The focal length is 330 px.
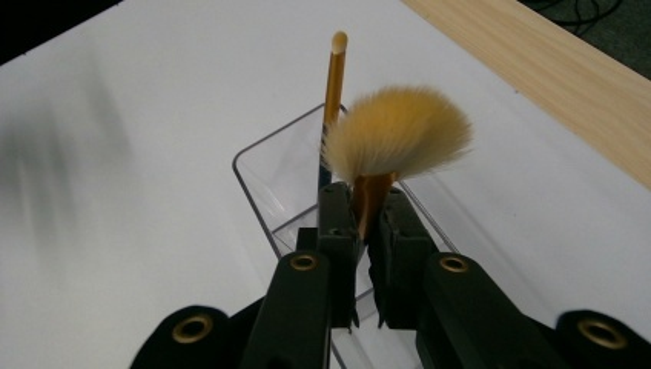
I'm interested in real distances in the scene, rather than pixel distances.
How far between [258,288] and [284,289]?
18.7 cm

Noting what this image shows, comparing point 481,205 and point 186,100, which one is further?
point 186,100

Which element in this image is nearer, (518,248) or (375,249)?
(375,249)

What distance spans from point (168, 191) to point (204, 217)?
0.157ft

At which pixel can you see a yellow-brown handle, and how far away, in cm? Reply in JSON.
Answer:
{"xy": [333, 76], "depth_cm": 15.1}

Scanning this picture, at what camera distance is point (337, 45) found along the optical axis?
0.14 metres

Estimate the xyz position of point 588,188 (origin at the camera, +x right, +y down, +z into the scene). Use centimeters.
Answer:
(18.3, 0.3, 22.9)

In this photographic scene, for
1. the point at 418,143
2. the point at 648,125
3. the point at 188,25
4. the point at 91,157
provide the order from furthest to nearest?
the point at 188,25 → the point at 91,157 → the point at 648,125 → the point at 418,143

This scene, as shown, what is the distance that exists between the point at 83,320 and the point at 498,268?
0.996 feet

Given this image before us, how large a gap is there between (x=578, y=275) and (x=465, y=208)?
7.7 centimetres

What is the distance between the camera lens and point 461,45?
0.33 metres

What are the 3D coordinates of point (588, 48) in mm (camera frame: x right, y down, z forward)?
(242, -125, 304)

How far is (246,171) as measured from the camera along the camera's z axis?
166 millimetres

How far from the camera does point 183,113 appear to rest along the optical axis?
1.066 feet

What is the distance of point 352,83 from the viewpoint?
0.30 m

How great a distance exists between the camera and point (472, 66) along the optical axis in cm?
28.9

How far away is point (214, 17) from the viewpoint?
0.38 m

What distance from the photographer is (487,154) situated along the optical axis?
0.25 meters
